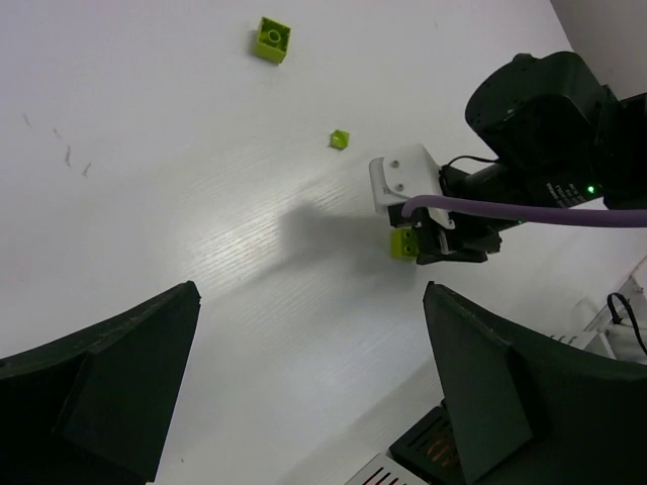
How much is the width of the yellow-green lego near [273, 35]? Give it in m.
0.034
